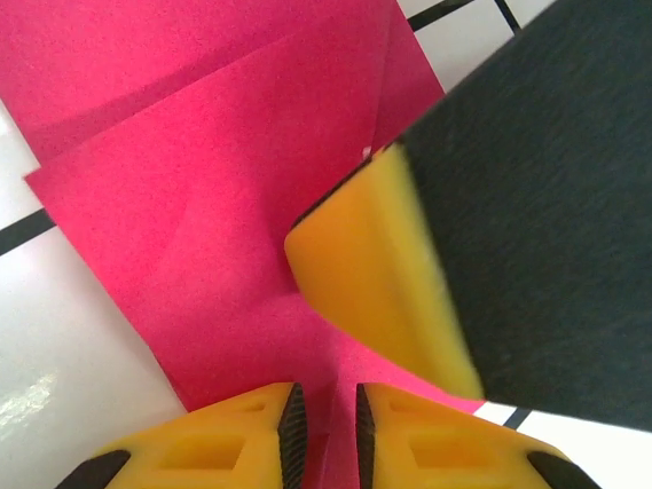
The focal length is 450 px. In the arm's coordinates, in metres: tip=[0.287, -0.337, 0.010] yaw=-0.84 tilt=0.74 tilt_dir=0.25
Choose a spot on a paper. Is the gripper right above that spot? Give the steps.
Paper: pixel (227, 87)
Where the gripper would land: (322, 401)
Offset right in the picture ≈ -0.023 m
Offset up in the picture ≈ 0.067 m
Picture right, in the arm's axes = (cos(yaw), sin(yaw)) = (cos(-0.84), sin(-0.84)) = (0.667, -0.745)
Picture up, in the arm's axes = (-sin(yaw), cos(yaw)) = (0.745, 0.667)
Move = offset right × picture right + offset up × picture up = -0.023 × (0.667, -0.745) + 0.067 × (0.745, 0.667) = (0.035, 0.062) m
Target = tip + move = (0.287, -0.337) + (0.035, 0.062) = (0.322, -0.275) m
Distance to move = √(0.035² + 0.062²) = 0.071 m
Lined up (within 0.02 m)? 0.071 ≥ 0.02, so no
